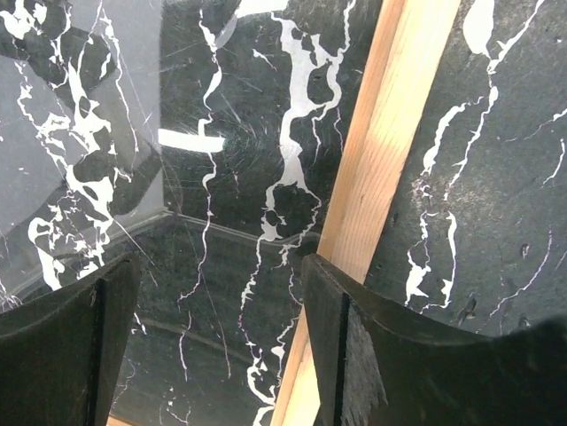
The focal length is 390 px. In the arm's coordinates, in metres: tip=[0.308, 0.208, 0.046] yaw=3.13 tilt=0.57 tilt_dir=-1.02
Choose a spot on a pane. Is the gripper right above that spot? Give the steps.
Pane: pixel (218, 177)
Where the gripper would land: (243, 229)
Offset right in the picture ≈ -0.011 m
Offset up in the picture ≈ 0.024 m
Picture right, in the arm's axes = (cos(yaw), sin(yaw)) = (cos(3.13), sin(3.13)) = (-1.000, 0.012)
Picture up, in the arm's axes = (-sin(yaw), cos(yaw)) = (-0.012, -1.000)
Move = offset right * picture right + offset up * picture up = -0.011 * (-1.000, 0.012) + 0.024 * (-0.012, -1.000) = (0.011, -0.024) m
Goal = tip + move = (0.308, 0.208) + (0.011, -0.024) = (0.319, 0.184) m
Length of the move = sqrt(0.011^2 + (-0.024)^2) = 0.026 m
Lined up (within 0.02 m)? 0.026 >= 0.02, so no
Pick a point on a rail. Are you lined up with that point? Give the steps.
Rail: pixel (376, 159)
Where the gripper would land: (243, 229)
Offset right in the picture ≈ 0.054 m
Offset up in the picture ≈ 0.040 m
Picture right, in the arm's axes = (cos(yaw), sin(yaw)) = (cos(3.13), sin(3.13)) = (-1.000, 0.012)
Picture up, in the arm's axes = (-sin(yaw), cos(yaw)) = (-0.012, -1.000)
Move = offset right * picture right + offset up * picture up = 0.054 * (-1.000, 0.012) + 0.040 * (-0.012, -1.000) = (-0.054, -0.039) m
Goal = tip + move = (0.308, 0.208) + (-0.054, -0.039) = (0.254, 0.169) m
Length of the move = sqrt((-0.054)^2 + (-0.039)^2) = 0.067 m
Lined up (within 0.02 m)? 0.067 >= 0.02, so no
